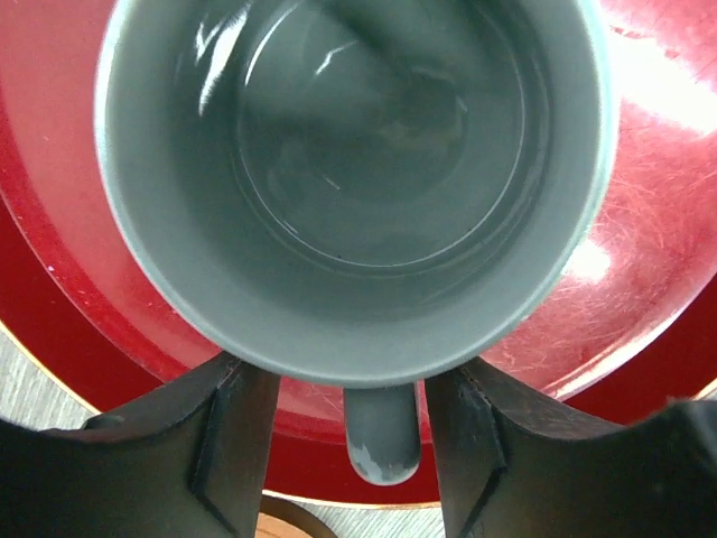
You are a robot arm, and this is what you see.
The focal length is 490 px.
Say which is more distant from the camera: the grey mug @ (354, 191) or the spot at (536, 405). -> The grey mug @ (354, 191).
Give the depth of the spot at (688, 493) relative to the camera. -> 3.6 centimeters.
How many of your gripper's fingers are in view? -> Two gripper fingers are in view.
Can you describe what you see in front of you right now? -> I'm looking down into a glossy grey mug, with its handle between my dark gripper fingers. Beneath it are round, shiny red surfaces like stacked plates, the outer one with a thin gold edge. A pale, grained surface shows at the edges, along with part of a round brown object at the bottom.
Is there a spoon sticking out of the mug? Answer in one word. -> No
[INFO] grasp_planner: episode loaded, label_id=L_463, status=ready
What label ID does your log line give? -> The label ID in the log line is L_463.
